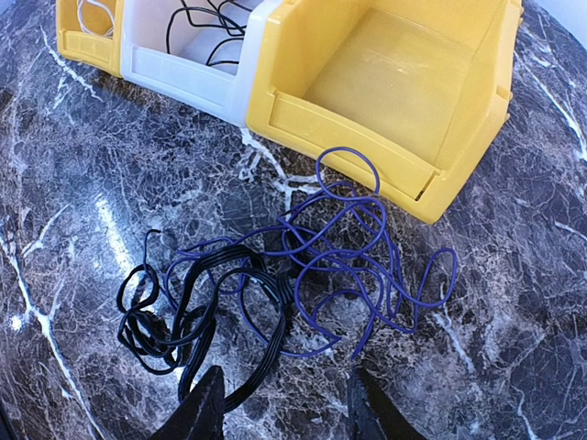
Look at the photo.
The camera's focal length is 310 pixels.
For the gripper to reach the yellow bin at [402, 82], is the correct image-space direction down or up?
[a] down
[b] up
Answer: b
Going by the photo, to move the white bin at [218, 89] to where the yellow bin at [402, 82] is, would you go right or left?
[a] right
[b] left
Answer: a
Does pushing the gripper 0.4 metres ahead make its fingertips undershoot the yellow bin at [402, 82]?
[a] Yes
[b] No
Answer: b
